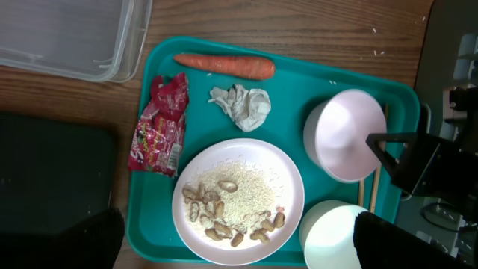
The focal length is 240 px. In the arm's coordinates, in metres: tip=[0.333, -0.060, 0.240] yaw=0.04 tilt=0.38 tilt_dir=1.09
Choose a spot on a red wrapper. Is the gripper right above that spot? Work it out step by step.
Red wrapper: pixel (158, 138)
Spot straight below the gripper: (203, 137)
Gap right in the image: about -0.057 m
Gap up in the image: about 0.002 m
Image right, in the arm's axes = (cos(yaw), sin(yaw)) = (cos(0.04), sin(0.04)) = (0.999, 0.040)
Image up, in the arm's axes = (-sin(yaw), cos(yaw)) = (-0.040, 0.999)
Move = gap right * image right + gap up * image up = -0.057 * (0.999, 0.040) + 0.002 * (-0.040, 0.999) = (-0.057, 0.000) m
Target = tip + move = (0.333, -0.060) + (-0.057, 0.000) = (0.276, -0.060) m
Length of the move = sqrt((-0.057)^2 + 0.000^2) = 0.057 m
Lined up (within 0.02 m)? 0.057 >= 0.02, so no
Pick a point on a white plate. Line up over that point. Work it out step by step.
White plate: pixel (252, 152)
Spot straight below the gripper: (203, 137)
Gap right in the image: about 0.067 m
Gap up in the image: about -0.020 m
Image right, in the arm's axes = (cos(yaw), sin(yaw)) = (cos(0.04), sin(0.04)) = (0.999, 0.040)
Image up, in the arm's axes = (-sin(yaw), cos(yaw)) = (-0.040, 0.999)
Move = gap right * image right + gap up * image up = 0.067 * (0.999, 0.040) + (-0.020) * (-0.040, 0.999) = (0.068, -0.017) m
Target = tip + move = (0.333, -0.060) + (0.068, -0.017) = (0.401, -0.077) m
Length of the move = sqrt(0.068^2 + (-0.017)^2) = 0.070 m
Lined up before the move (within 0.02 m)? 0.070 >= 0.02, so no
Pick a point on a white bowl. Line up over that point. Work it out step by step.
White bowl: pixel (347, 118)
Spot straight below the gripper: (203, 137)
Gap right in the image: about 0.205 m
Gap up in the image: about 0.028 m
Image right, in the arm's axes = (cos(yaw), sin(yaw)) = (cos(0.04), sin(0.04)) = (0.999, 0.040)
Image up, in the arm's axes = (-sin(yaw), cos(yaw)) = (-0.040, 0.999)
Move = gap right * image right + gap up * image up = 0.205 * (0.999, 0.040) + 0.028 * (-0.040, 0.999) = (0.204, 0.036) m
Target = tip + move = (0.333, -0.060) + (0.204, 0.036) = (0.537, -0.024) m
Length of the move = sqrt(0.204^2 + 0.036^2) = 0.207 m
Lined up before the move (within 0.02 m)? 0.207 >= 0.02, so no
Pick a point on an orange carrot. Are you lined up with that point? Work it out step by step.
Orange carrot: pixel (249, 67)
Spot straight below the gripper: (203, 137)
Gap right in the image: about 0.056 m
Gap up in the image: about 0.092 m
Image right, in the arm's axes = (cos(yaw), sin(yaw)) = (cos(0.04), sin(0.04)) = (0.999, 0.040)
Image up, in the arm's axes = (-sin(yaw), cos(yaw)) = (-0.040, 0.999)
Move = gap right * image right + gap up * image up = 0.056 * (0.999, 0.040) + 0.092 * (-0.040, 0.999) = (0.052, 0.094) m
Target = tip + move = (0.333, -0.060) + (0.052, 0.094) = (0.385, 0.034) m
Length of the move = sqrt(0.052^2 + 0.094^2) = 0.107 m
Lined up (within 0.02 m)? 0.107 >= 0.02, so no
